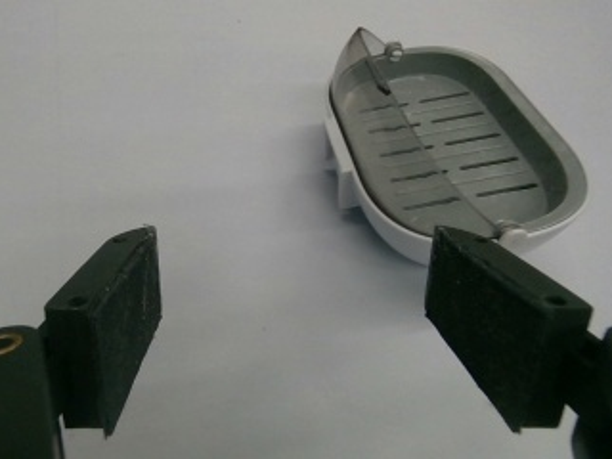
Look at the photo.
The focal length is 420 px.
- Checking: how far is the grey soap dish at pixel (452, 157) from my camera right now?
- 18.8 centimetres
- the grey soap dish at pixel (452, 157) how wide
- 11.4 centimetres
